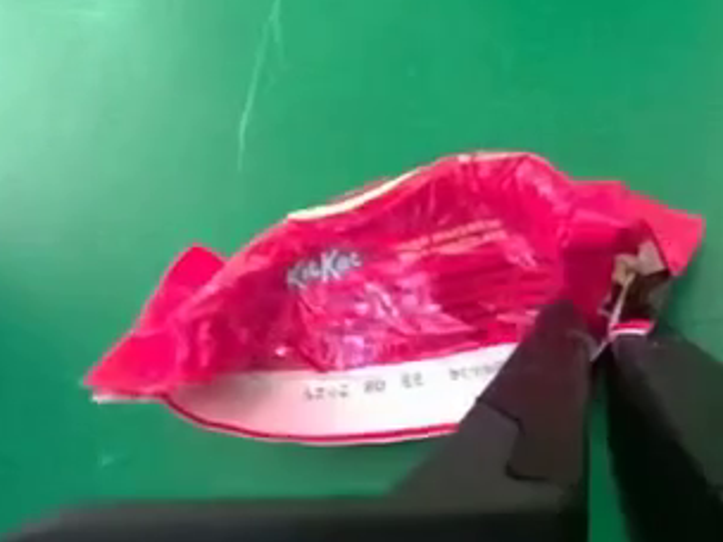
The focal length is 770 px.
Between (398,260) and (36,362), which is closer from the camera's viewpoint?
(398,260)

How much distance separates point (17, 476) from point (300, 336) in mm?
61

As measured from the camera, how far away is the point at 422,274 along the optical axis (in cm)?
12.1

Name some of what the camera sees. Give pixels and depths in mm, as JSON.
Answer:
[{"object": "red candy packet", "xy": [388, 288], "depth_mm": 123}]

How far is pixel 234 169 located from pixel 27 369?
0.05 m

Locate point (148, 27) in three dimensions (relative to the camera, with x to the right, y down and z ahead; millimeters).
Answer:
(-44, -52, 171)

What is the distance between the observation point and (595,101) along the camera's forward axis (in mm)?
128

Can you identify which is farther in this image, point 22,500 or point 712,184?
point 22,500

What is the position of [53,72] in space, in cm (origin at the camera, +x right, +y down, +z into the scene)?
(-6.4, -4.3, 17.7)

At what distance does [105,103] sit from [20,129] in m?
0.02

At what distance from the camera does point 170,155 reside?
0.16m

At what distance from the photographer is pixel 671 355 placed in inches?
3.19

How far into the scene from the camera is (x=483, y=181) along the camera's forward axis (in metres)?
0.12

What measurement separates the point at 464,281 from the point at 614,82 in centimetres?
4.5

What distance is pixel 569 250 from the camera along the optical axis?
0.11 metres

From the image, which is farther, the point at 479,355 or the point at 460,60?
the point at 460,60

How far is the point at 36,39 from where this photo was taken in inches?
7.17

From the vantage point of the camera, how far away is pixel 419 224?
0.12 m
